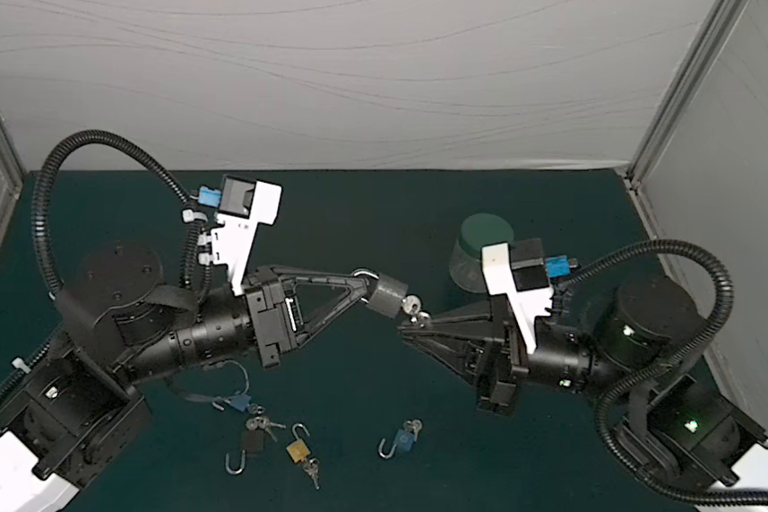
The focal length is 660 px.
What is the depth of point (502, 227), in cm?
102.6
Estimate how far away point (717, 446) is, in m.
0.496
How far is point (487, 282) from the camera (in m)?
0.515
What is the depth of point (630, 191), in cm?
124.5
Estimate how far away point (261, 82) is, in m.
1.110
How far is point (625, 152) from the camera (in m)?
1.268
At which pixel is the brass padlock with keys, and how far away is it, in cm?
(298, 452), 89.2 cm
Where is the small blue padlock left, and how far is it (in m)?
(240, 402), 0.940 m
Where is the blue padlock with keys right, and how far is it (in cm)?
(405, 438), 90.3 cm
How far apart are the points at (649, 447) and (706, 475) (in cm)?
4.0
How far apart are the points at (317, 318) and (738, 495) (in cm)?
33.2
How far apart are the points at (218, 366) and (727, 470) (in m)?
0.390
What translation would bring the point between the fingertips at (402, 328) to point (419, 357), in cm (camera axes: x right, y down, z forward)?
1.5, 2.5, -0.3
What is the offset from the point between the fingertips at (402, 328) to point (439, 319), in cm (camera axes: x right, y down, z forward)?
3.0, -1.0, -1.4
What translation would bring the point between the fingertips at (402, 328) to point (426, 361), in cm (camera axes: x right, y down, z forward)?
2.0, 2.9, -0.4
